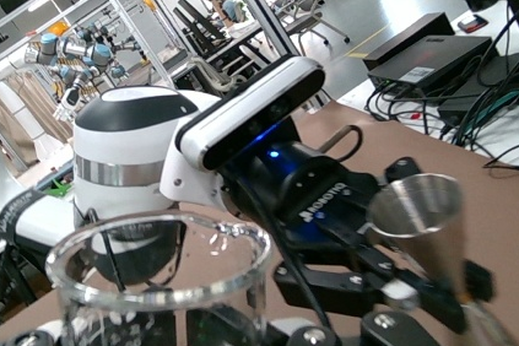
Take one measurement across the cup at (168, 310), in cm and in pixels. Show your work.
Real size ≈ 4.4 cm
Endpoints: (64, 310), (263, 310)
Size in the image = 263 - 64 = 199 px
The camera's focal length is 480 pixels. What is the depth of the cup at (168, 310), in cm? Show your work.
Depth = focal length × real size / size in the image = 480 × 4.4 / 199 = 10.6 cm
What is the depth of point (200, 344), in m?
0.100
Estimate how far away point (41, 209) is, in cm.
38.5
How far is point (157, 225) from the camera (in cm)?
13.8
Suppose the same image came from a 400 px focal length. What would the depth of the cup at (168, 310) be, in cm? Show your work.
Depth = focal length × real size / size in the image = 400 × 4.4 / 199 = 8.8 cm
